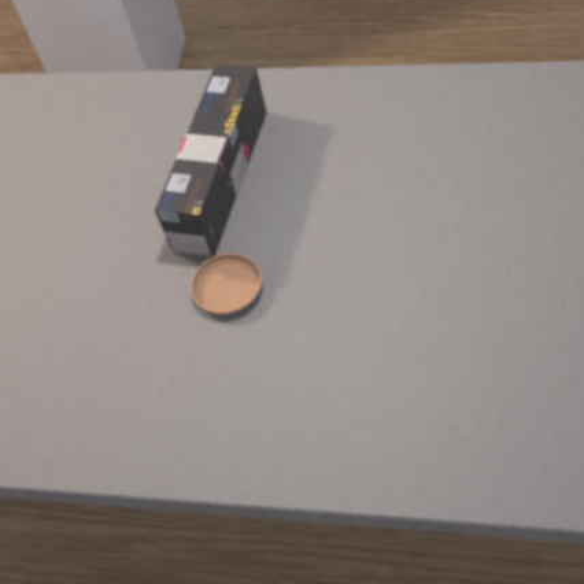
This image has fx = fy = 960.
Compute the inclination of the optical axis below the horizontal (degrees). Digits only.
55
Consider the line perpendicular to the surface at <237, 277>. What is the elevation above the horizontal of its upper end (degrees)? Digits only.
90
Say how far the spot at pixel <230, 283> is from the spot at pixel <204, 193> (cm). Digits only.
11
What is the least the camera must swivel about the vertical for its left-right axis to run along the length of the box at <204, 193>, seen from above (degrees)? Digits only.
75
